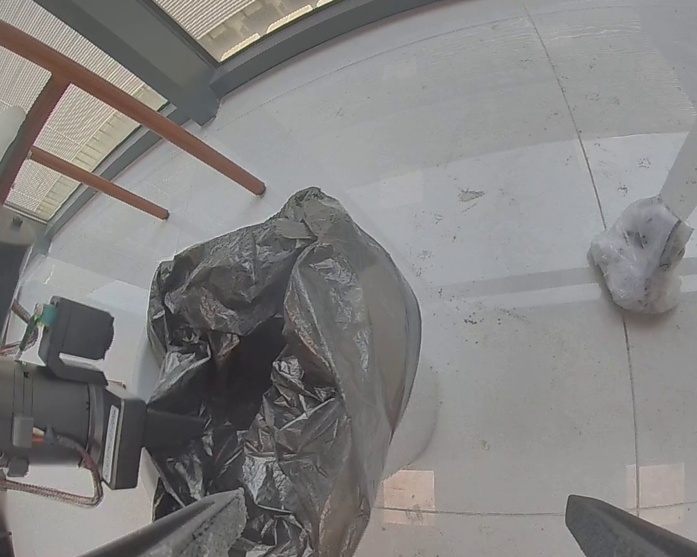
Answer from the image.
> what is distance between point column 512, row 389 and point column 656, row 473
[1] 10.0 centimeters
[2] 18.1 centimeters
2
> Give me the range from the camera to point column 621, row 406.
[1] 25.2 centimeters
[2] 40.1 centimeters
1
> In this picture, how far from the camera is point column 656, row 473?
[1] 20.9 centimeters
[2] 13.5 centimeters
1
